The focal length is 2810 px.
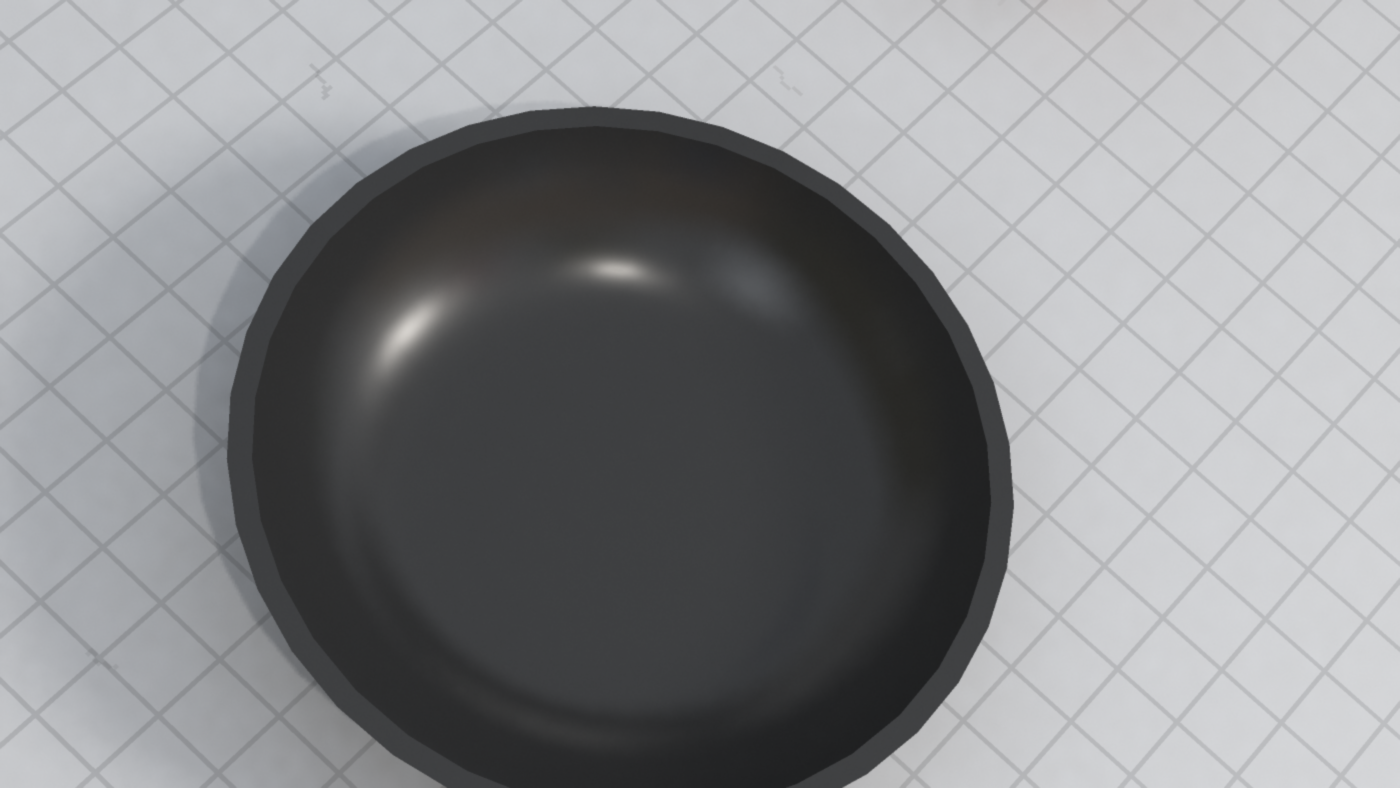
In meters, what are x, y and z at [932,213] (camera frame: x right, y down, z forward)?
(0.033, -0.026, 0.397)

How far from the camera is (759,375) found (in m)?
0.375

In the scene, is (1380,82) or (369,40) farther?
(1380,82)

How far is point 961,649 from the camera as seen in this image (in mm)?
345

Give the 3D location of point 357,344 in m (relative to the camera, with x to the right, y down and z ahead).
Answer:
(-0.044, -0.006, 0.359)

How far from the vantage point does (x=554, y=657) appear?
35.3 cm

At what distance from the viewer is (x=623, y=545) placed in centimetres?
36.2

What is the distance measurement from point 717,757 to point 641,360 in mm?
57

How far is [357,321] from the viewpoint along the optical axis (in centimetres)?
35.9

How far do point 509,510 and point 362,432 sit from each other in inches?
0.84

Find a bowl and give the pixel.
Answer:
(619,462)

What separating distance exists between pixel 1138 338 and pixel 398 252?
0.106 metres

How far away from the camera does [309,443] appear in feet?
1.152

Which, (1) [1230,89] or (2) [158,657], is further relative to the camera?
(1) [1230,89]

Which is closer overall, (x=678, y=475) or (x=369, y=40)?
(x=678, y=475)

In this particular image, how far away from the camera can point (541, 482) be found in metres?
0.363

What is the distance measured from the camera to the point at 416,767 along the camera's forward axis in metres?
0.325

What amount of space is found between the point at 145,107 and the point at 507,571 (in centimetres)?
8.3
